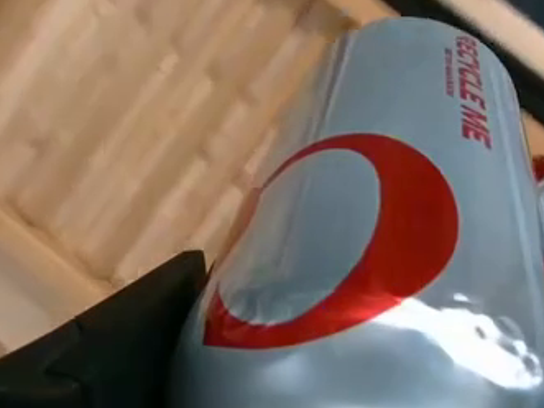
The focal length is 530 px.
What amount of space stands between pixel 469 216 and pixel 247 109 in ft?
0.86

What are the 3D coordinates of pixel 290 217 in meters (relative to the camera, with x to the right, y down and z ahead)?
(0.003, 0.002, 0.083)

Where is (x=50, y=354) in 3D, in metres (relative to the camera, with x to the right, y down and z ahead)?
(-0.026, 0.018, 0.068)

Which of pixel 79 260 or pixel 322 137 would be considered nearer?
pixel 322 137

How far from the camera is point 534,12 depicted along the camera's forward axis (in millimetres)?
610

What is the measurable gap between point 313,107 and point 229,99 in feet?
0.74

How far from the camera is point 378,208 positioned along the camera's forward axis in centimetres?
7.8

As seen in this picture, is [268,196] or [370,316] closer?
[370,316]

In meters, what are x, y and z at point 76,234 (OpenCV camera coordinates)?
(-0.123, 0.019, 0.355)

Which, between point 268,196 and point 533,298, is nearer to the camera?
point 533,298

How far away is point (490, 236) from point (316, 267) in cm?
2.7

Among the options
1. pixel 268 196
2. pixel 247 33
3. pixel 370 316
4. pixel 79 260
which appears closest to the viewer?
pixel 370 316

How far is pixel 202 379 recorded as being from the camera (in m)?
0.07

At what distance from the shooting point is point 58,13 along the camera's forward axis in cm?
34.1

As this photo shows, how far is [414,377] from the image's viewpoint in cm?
6.2

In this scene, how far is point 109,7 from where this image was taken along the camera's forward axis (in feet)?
1.10

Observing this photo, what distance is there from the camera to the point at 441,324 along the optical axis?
0.210 ft

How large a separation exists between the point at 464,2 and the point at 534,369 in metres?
0.28

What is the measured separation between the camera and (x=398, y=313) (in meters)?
0.07

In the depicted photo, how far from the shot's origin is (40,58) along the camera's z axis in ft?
1.14

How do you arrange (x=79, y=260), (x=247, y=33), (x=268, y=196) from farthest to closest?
(x=79, y=260), (x=247, y=33), (x=268, y=196)

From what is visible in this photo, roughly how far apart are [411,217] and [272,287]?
0.073ft
